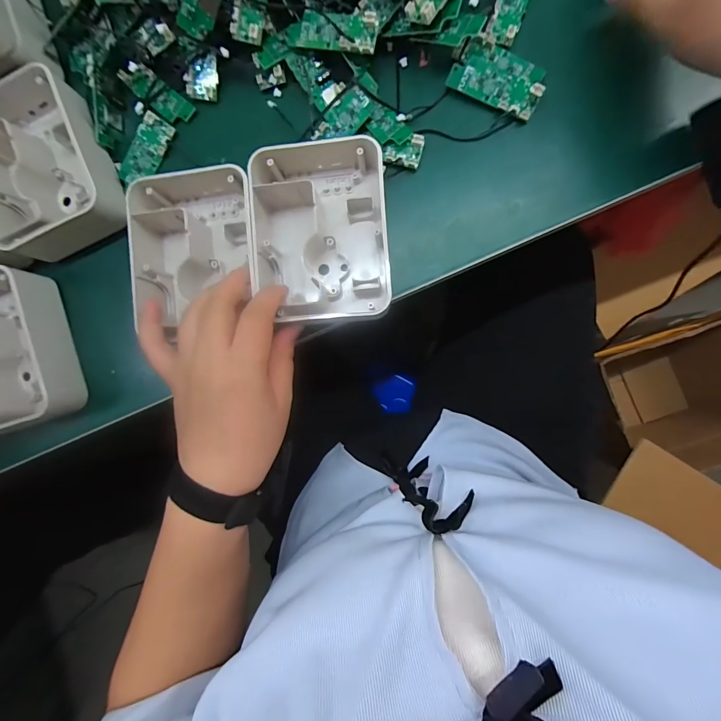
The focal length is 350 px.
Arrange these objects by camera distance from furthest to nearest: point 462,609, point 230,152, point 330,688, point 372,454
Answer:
point 372,454, point 230,152, point 462,609, point 330,688

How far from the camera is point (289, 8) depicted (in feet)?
0.904

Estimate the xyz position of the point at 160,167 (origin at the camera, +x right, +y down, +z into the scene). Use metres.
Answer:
(-0.171, -0.164, 0.302)

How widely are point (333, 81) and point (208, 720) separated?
1.415 ft

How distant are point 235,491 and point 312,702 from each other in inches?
4.73

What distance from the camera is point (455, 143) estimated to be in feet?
0.924

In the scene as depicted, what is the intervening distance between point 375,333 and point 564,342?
10.55 inches

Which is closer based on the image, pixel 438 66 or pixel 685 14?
pixel 685 14

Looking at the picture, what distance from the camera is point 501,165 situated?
0.929 ft

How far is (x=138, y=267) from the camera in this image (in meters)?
0.273

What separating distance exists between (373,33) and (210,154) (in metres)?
0.157

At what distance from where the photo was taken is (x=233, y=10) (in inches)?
10.52

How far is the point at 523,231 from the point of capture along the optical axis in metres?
0.276

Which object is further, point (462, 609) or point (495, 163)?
point (495, 163)

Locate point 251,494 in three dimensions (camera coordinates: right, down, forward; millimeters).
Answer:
(-77, 94, 248)

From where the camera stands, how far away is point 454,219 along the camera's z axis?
0.282 metres

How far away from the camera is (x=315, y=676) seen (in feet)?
0.570

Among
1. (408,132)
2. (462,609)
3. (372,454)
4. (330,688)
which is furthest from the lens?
(372,454)

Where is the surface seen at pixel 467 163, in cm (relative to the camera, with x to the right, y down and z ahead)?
(8.5, -15.7, 28.2)

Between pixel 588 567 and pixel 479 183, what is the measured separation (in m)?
0.272

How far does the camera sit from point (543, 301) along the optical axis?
1.542 ft

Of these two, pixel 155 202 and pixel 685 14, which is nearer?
pixel 685 14

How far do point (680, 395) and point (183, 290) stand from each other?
1132 millimetres
